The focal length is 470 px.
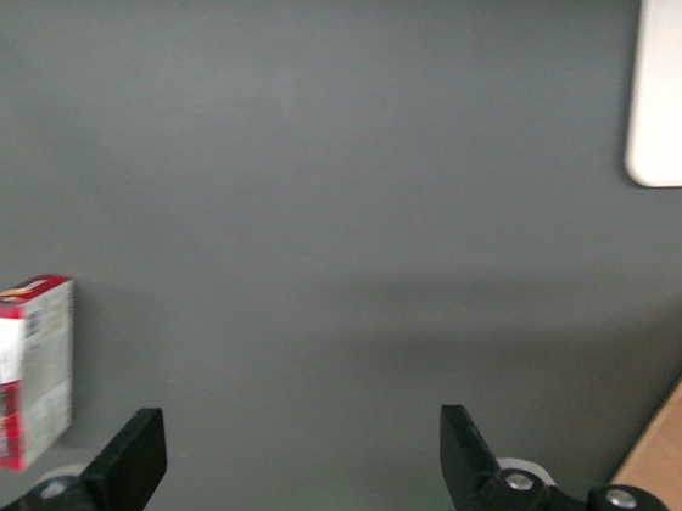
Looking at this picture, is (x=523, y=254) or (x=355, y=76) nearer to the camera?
(x=355, y=76)

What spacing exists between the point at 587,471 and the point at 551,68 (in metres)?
0.528

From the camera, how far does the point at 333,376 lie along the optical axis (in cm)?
61.9

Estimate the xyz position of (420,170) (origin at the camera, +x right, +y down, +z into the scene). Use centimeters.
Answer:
(9.4, -10.0, 56.2)

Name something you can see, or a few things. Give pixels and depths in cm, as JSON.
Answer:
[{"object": "box", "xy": [29, 370], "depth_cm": 53.6}]

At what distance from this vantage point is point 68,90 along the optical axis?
1.785 ft

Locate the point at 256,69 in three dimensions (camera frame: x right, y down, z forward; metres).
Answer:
(-0.097, -0.212, 0.539)

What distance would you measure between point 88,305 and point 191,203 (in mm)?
196

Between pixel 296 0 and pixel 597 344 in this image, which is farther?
pixel 597 344

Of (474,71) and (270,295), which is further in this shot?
(270,295)

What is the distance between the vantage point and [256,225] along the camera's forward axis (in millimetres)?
577

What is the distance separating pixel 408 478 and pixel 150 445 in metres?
0.592

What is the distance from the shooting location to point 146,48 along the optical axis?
0.534 m

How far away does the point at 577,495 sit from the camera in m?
0.654

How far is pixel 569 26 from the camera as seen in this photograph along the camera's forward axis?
52.7cm

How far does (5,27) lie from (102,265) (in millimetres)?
290

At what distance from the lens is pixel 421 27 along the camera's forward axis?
1.734 feet

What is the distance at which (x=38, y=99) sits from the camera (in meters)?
0.546
